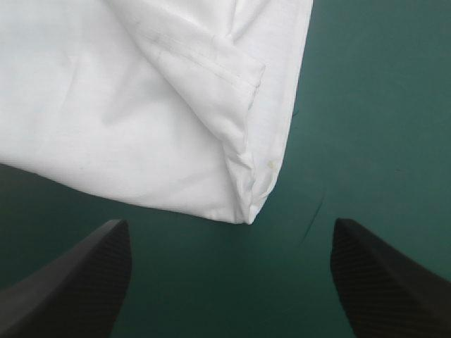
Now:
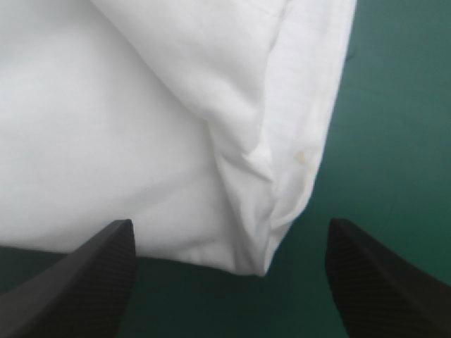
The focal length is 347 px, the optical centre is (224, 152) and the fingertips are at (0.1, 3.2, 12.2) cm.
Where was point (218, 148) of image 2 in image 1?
[227, 155]
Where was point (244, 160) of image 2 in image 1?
[238, 158]
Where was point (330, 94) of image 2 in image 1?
[285, 131]
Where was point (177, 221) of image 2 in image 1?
[205, 194]
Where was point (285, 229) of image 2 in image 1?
[262, 202]
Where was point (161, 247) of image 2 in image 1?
[197, 208]
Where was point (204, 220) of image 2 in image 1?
[219, 194]
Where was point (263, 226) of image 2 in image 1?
[248, 193]
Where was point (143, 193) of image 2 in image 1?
[189, 178]
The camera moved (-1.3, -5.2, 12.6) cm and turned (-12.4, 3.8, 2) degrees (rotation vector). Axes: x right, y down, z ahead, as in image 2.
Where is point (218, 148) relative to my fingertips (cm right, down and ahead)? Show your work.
In image 1: (227, 155)
Lens distortion: small
Corrected for the turn = (227, 155) rotated by (12.4, -3.8, -2) degrees = (202, 79)
Shift in y = 79 - 148 = -69 px
Pixels from centre = 79 - 152 = -73 px
Depth = (focal length * move down - pixels from centre * move ahead) / shift = (347 * (-5.2) - (-73) * 12.6) / (-69) = (-1804.4 - (-919.8)) / (-69) = -884.6 / (-69) = 12.8 cm
Right of the camera = (x - centre x) * depth / focal length = (218 - 224) * 12.8 / 347 = -0.2 cm
Down from the camera = (y - centre y) * depth / focal length = (148 - 152) * 12.8 / 347 = -0.1 cm
From the fingertips = (right, down, depth) - fingertips = (-0.2, -0.1, 12.8) - (0.1, 3.2, 12.2) = (-0.3, -3.3, 0.6) cm
Would closing now pinch that exact spot? no
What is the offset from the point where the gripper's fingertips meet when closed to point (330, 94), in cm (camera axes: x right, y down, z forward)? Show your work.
In image 1: (285, 131)
Lens distortion: small
Corrected for the turn = (285, 131) rotated by (12.4, -3.8, -2) degrees = (261, 52)
Shift in x = 261 - 330 = -69 px
Pixels from centre = 261 - 224 = 37 px
Depth = (focal length * move right - pixels from centre * move ahead) / shift = (347 * (-1.3) - 37 * 12.6) / (-69) = (-451.1 - 466.2) / (-69) = -917.3 / (-69) = 13.3 cm
Right of the camera = (x - centre x) * depth / focal length = (330 - 224) * 13.3 / 347 = 4.1 cm
Down from the camera = (y - centre y) * depth / focal length = (94 - 152) * 13.3 / 347 = -2.2 cm
From the fingertips = (right, down, depth) - fingertips = (4.1, -2.2, 13.3) - (0.1, 3.2, 12.2) = (4.0, -5.4, 1.1) cm
Would closing now pinch that exact spot? no
